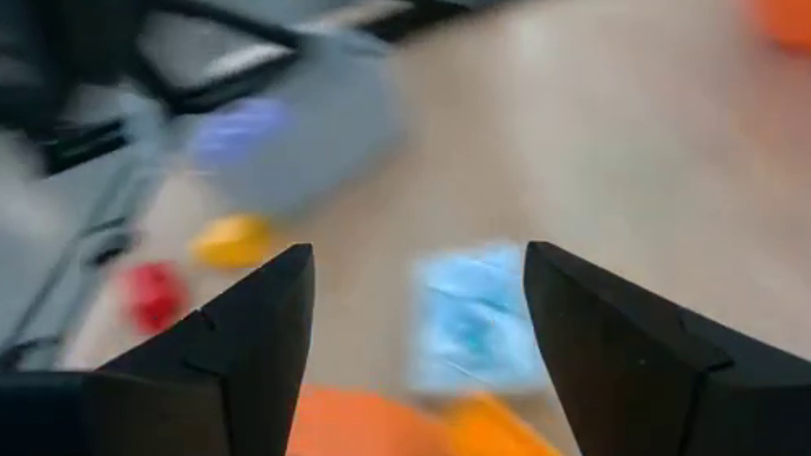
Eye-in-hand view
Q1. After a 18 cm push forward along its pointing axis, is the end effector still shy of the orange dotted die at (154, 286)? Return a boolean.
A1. True

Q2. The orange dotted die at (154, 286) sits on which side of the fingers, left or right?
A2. Left

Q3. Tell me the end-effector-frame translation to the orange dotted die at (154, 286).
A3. 18.7 cm left, then 18.5 cm down, then 27.6 cm forward

